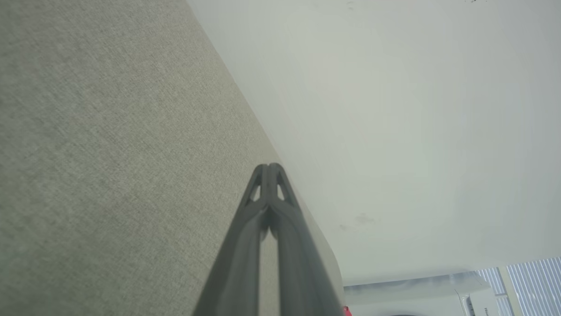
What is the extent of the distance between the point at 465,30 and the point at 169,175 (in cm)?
67.3

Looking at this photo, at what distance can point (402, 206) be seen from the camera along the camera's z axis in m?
0.84

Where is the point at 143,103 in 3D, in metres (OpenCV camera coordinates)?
(-0.118, -0.048, 0.194)

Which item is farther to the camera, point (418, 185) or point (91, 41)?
point (418, 185)

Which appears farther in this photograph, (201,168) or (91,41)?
(201,168)

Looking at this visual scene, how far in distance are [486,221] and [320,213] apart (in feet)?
2.05

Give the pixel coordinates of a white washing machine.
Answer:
(423, 302)

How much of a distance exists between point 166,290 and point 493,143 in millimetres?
872

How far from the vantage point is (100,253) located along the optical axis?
0.14 m

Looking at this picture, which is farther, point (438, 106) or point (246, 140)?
point (438, 106)

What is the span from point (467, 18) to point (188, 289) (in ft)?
2.33

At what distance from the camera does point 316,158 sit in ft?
2.50

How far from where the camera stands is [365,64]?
0.57 metres

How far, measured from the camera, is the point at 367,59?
56.2 centimetres

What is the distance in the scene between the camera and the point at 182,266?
7.27 inches

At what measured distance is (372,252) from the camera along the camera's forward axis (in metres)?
1.03

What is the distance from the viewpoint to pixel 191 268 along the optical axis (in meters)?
0.19

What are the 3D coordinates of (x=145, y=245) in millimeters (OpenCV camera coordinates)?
(-97, 63, 163)
